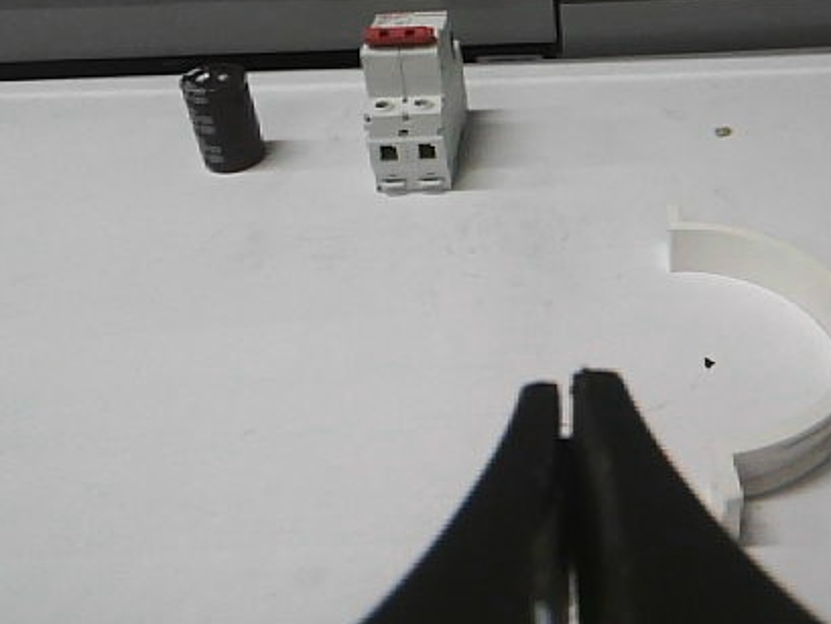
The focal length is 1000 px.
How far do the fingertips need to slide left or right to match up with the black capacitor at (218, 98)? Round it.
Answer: 17 centimeters to the left
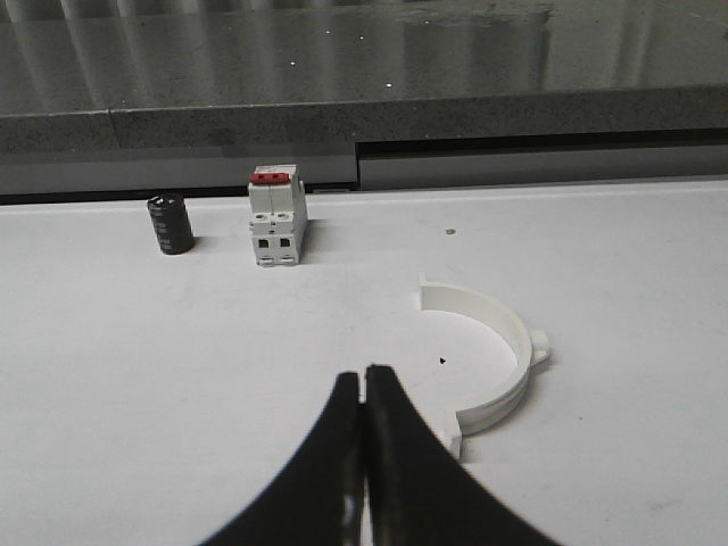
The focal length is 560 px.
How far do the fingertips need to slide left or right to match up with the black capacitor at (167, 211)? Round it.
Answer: 17 centimeters to the left
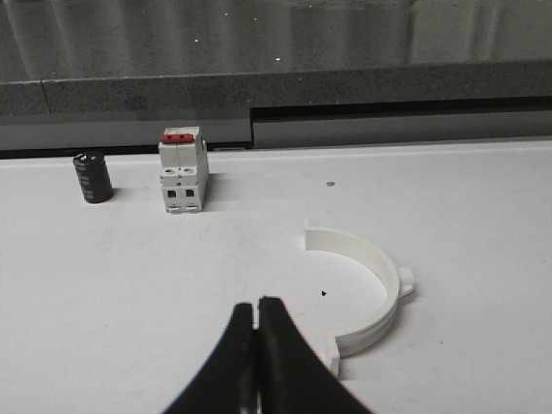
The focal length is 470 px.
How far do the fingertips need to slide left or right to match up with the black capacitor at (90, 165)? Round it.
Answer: 17 centimeters to the left
